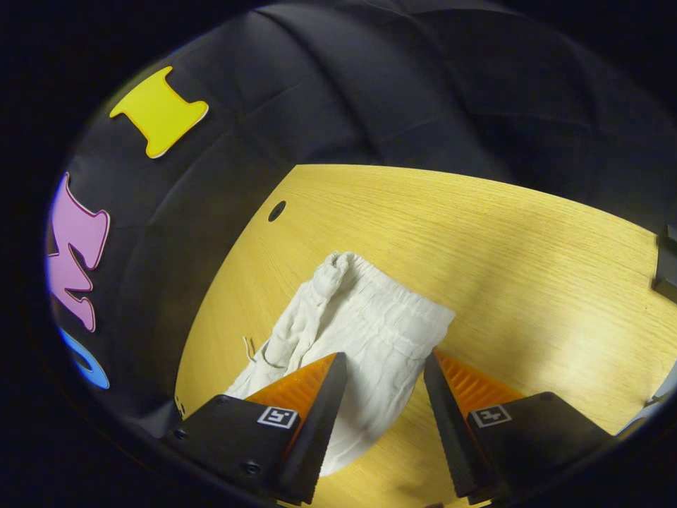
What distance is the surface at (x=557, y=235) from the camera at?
9.8 centimeters.
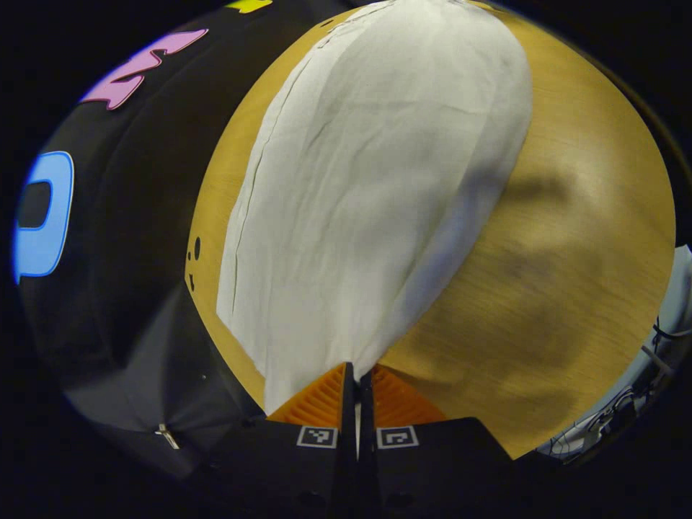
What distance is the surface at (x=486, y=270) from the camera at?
10.0 centimeters.
